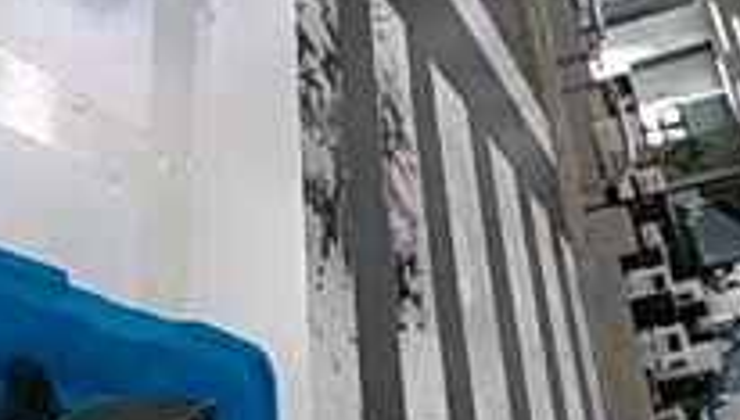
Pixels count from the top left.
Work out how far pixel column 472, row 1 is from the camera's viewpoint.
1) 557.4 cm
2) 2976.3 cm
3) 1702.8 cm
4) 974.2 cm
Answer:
1) 557.4 cm
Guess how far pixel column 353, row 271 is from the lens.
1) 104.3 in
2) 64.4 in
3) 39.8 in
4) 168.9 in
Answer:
1) 104.3 in
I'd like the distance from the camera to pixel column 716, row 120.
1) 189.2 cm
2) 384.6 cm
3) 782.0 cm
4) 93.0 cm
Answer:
3) 782.0 cm
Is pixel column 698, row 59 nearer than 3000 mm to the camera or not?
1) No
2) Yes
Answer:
1) No
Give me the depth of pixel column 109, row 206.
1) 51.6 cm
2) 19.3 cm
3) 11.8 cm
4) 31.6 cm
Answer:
1) 51.6 cm
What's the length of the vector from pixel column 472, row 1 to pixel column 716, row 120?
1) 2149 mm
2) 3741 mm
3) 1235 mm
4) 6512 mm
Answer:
2) 3741 mm
